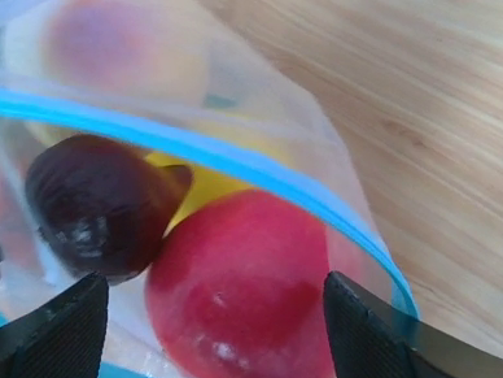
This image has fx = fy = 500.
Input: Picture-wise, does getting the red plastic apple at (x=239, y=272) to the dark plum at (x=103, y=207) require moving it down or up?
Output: up
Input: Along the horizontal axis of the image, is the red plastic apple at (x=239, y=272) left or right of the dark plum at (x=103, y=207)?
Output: right
